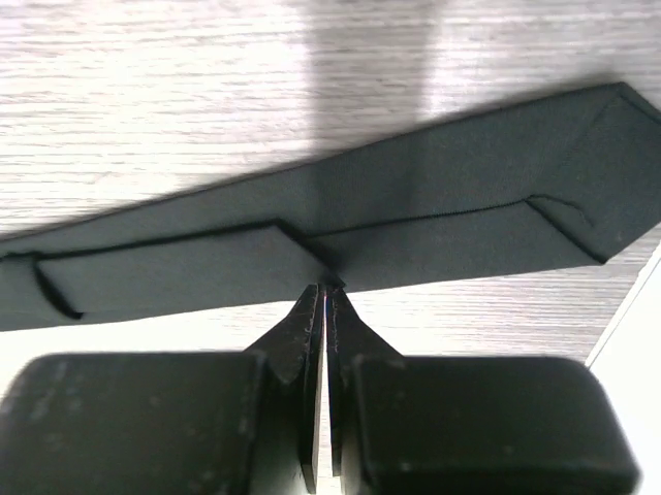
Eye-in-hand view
[request] So how far away from us is the surface at (385, 245) in this picture? Answer in cm.
[reply] about 15.0 cm
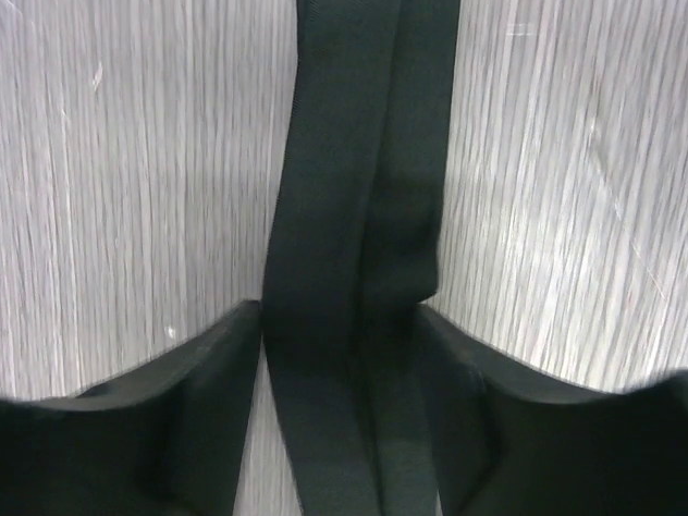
[request] So how far away from us is the surface at (631, 221) in this picture? Answer in cm.
[reply] about 13.6 cm
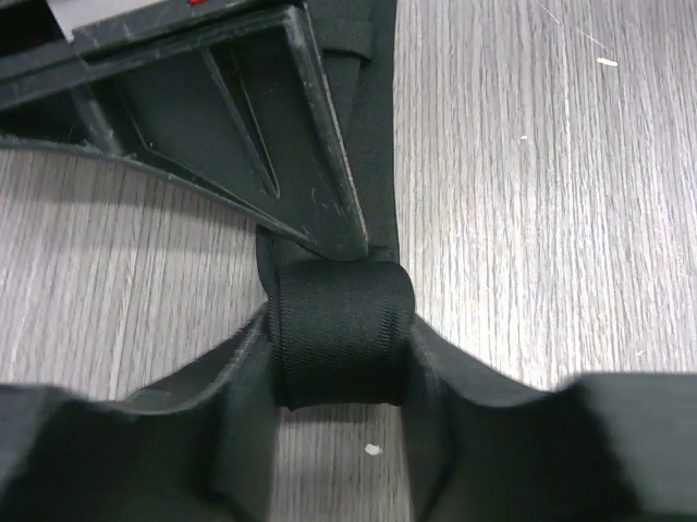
[request] So how far away from us is the surface at (480, 163) in this picture? Answer in cm.
[reply] about 17.1 cm
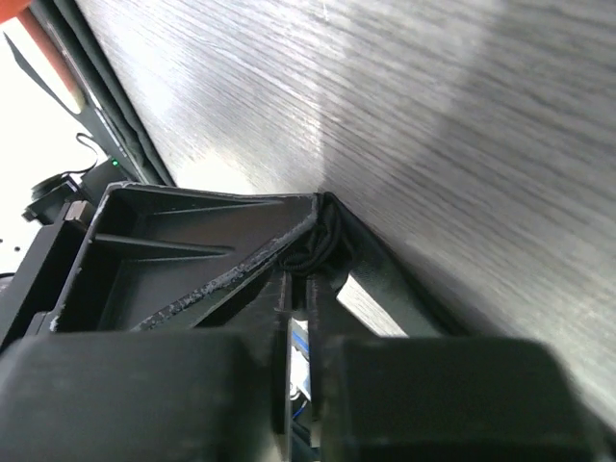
[request] So how far away from us is the surface at (548, 127) in this picture? Answer in cm.
[reply] about 6.6 cm
